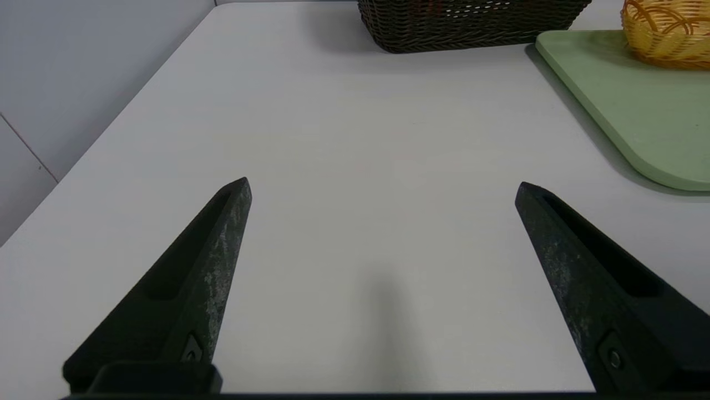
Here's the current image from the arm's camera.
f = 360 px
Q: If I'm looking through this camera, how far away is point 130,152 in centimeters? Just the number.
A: 28.6
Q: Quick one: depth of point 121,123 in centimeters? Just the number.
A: 31.6
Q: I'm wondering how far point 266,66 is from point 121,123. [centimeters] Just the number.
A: 15.7
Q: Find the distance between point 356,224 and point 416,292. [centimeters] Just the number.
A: 5.9
